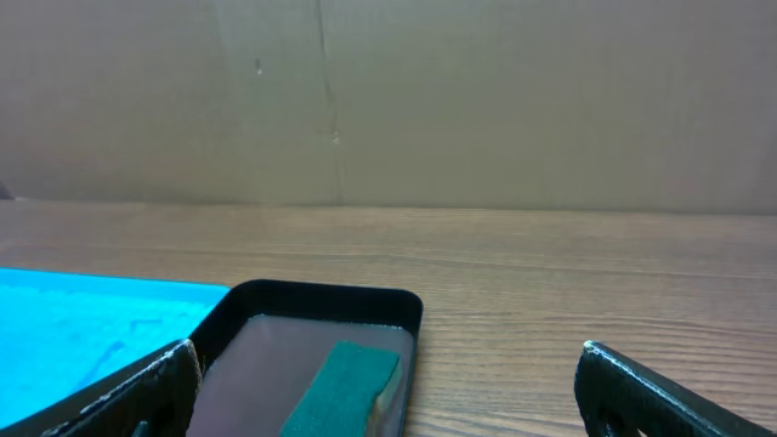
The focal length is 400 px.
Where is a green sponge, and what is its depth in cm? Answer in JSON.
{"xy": [344, 404], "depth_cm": 26.6}
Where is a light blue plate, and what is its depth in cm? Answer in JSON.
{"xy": [85, 322], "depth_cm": 40.6}
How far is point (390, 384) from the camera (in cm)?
28.6
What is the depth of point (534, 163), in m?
0.58
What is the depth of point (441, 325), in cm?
38.2
